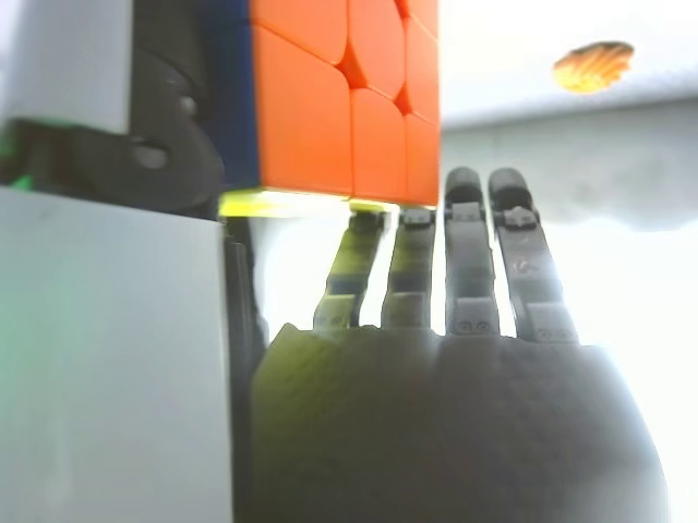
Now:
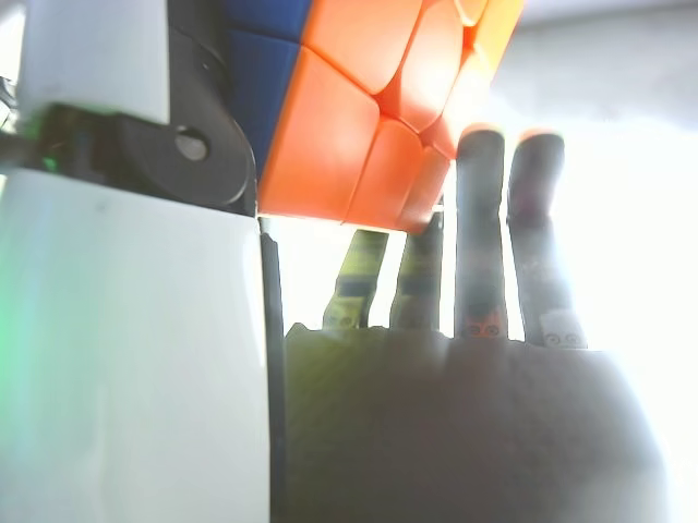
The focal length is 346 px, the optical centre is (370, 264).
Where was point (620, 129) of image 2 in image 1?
[577, 226]
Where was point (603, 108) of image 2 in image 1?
[560, 206]
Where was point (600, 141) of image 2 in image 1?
[560, 238]
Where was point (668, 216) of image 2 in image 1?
[629, 310]
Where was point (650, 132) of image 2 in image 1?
[606, 230]
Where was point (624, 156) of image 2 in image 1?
[583, 253]
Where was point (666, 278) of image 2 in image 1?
[634, 371]
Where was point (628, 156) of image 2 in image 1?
[587, 253]
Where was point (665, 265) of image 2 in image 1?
[632, 358]
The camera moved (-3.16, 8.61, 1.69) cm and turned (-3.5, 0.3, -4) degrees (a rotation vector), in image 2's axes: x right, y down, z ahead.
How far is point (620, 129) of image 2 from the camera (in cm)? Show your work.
In image 1: (577, 226)
Lens distortion: too large to triangulate
Depth by eye ≈ 31.8 cm
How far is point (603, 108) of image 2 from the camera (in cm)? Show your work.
In image 1: (560, 206)
Lens distortion: too large to triangulate
Depth by eye ≈ 32.4 cm
